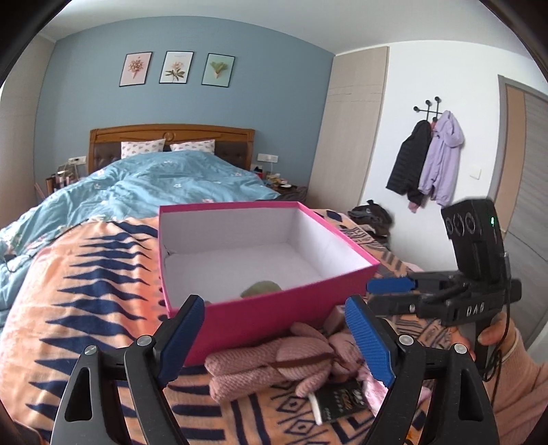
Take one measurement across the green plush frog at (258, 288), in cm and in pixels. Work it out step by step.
Real size ≈ 4.9 cm
Edges: (243, 291), (278, 285)
Size in pixels = √((278 - 243)² + (291 - 285)²) = 36 px
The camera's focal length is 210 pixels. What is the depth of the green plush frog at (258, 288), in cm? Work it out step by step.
Distance from the camera = focal length · real size / size in pixels = 210 · 4.9 / 36 = 28.6 cm
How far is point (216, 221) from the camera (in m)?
0.390
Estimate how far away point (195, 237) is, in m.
0.386
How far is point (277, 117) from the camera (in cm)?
207.4
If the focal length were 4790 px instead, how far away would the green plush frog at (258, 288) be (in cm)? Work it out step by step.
Distance from the camera = focal length · real size / size in pixels = 4790 · 4.9 / 36 = 652.0 cm
